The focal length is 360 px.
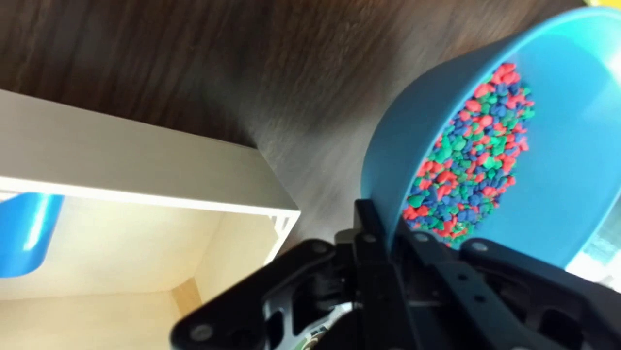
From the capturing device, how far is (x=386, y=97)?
252mm

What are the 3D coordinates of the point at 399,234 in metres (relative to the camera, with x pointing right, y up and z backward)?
(0.033, -0.022, -0.135)

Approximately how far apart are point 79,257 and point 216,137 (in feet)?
0.351

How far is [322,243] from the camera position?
121 mm

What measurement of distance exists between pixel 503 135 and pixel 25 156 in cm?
23.6

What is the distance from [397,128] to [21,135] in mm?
143

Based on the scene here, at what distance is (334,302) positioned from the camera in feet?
0.407

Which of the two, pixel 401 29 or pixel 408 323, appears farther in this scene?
pixel 401 29

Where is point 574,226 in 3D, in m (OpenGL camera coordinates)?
(0.164, -0.031, -0.223)

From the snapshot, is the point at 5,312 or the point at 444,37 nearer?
the point at 5,312

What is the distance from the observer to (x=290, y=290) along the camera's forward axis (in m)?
0.101

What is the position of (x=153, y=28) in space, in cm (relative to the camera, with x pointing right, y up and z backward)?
(-7.1, 6.6, -15.8)

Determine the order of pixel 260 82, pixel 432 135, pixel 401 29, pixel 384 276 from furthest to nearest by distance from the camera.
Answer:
pixel 401 29, pixel 260 82, pixel 432 135, pixel 384 276

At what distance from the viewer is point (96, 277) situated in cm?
22.4

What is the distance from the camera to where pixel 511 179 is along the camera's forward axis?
239 millimetres

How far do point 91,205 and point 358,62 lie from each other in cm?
17.4

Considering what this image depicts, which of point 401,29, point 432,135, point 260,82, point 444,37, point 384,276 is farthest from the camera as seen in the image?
point 444,37

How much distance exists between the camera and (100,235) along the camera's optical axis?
0.206 meters

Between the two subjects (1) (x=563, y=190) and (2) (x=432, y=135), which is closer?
(2) (x=432, y=135)

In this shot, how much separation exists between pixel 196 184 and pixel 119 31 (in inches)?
2.88

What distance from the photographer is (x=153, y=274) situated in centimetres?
24.3

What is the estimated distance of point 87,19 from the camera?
0.475 ft

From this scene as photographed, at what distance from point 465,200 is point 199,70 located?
0.176 meters
